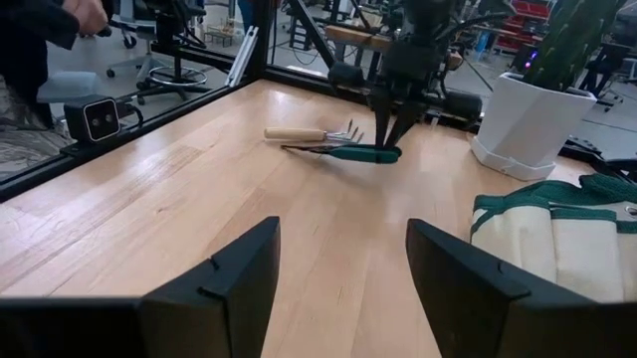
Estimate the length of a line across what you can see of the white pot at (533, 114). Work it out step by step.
Physical span ≈ 13.7 cm
Edges: (512, 175), (547, 89)
Span in pixels = √((547 - 512)² + (175 - 89)²) = 93 px
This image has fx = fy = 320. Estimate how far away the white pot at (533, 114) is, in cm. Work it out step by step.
Distance = focal length · physical span / span in pixels = 320 · 13.7 / 93 = 47.1 cm
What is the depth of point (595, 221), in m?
0.220
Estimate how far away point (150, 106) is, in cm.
250.8
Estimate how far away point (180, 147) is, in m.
0.421
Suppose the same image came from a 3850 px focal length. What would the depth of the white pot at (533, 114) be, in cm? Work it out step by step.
Distance = focal length · physical span / span in pixels = 3850 · 13.7 / 93 = 567.2 cm
